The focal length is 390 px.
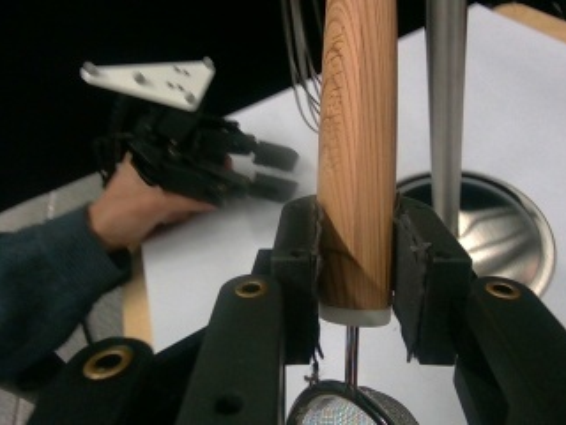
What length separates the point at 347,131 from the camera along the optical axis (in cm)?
9.6

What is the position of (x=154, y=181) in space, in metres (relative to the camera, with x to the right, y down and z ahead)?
(-0.103, -0.025, 0.323)

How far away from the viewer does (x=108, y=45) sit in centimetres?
108.1

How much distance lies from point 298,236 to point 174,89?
24.1cm

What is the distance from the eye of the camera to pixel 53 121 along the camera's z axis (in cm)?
117.1

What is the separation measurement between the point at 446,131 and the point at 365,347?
0.15 metres

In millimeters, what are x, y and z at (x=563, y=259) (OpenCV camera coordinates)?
(198, 33, 253)

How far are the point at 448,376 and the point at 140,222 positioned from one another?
278 mm

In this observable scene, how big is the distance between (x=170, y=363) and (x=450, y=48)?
0.554 feet

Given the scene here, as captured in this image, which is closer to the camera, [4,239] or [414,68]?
[4,239]

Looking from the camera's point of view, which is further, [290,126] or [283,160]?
[290,126]

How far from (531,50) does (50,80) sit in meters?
1.16

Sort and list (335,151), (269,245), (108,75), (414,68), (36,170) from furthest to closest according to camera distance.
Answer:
1. (36,170)
2. (414,68)
3. (269,245)
4. (108,75)
5. (335,151)

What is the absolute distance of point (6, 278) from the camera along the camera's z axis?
342 mm

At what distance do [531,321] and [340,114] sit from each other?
64 mm

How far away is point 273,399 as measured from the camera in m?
0.05

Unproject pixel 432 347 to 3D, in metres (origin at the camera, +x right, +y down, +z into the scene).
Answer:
(0.031, 0.028, 0.077)

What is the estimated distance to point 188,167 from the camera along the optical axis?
31.4cm

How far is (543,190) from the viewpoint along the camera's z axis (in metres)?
0.29

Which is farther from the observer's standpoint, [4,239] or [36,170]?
[36,170]

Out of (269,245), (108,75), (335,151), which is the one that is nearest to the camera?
(335,151)

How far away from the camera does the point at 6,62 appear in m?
1.04

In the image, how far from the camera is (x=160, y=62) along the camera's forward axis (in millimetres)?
1149
